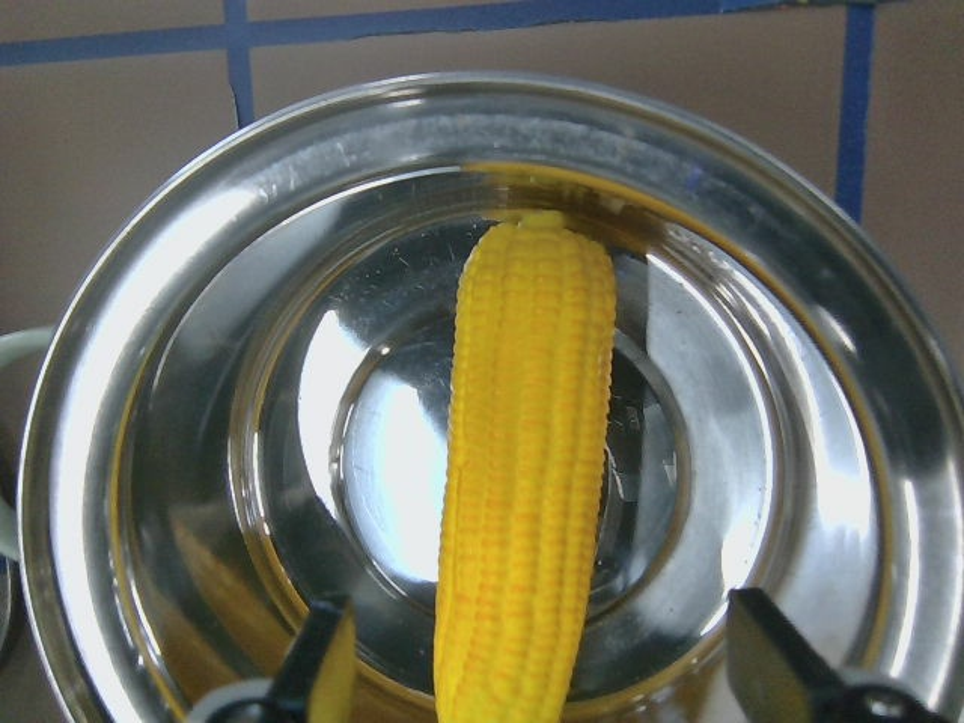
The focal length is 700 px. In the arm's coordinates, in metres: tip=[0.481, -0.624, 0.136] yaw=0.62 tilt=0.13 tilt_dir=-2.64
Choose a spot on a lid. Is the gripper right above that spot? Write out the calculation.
Lid: pixel (235, 452)
Going straight down, the gripper lands at: (545, 556)
Error right in the picture ≈ -0.110 m
Error up in the picture ≈ 0.022 m
Picture right, in the arm's axes = (cos(yaw), sin(yaw)) = (cos(0.62), sin(0.62)) = (0.814, 0.581)
Picture up, in the arm's axes = (-sin(yaw), cos(yaw)) = (-0.581, 0.814)
Move = error right · picture right + error up · picture up = -0.110 · (0.814, 0.581) + 0.022 · (-0.581, 0.814) = (-0.102, -0.046) m
New position = tip + move = (0.481, -0.624) + (-0.102, -0.046) = (0.379, -0.670) m
Distance to move = √((-0.102)² + (-0.046)²) = 0.112 m
Lined up (within 0.02 m)? 0.112 ≥ 0.02, so no
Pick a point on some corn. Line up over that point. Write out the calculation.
Corn: pixel (536, 286)
Going straight down, the gripper lands at: (545, 556)
Error right in the picture ≈ -0.001 m
Error up in the picture ≈ 0.076 m
Picture right, in the arm's axes = (cos(yaw), sin(yaw)) = (cos(0.62), sin(0.62)) = (0.814, 0.581)
Picture up, in the arm's axes = (-sin(yaw), cos(yaw)) = (-0.581, 0.814)
Move = error right · picture right + error up · picture up = -0.001 · (0.814, 0.581) + 0.076 · (-0.581, 0.814) = (-0.045, 0.061) m
New position = tip + move = (0.481, -0.624) + (-0.045, 0.061) = (0.436, -0.563) m
Distance to move = √((-0.045)² + 0.061²) = 0.076 m
Lined up already (within 0.02 m)? 0.076 ≥ 0.02, so no
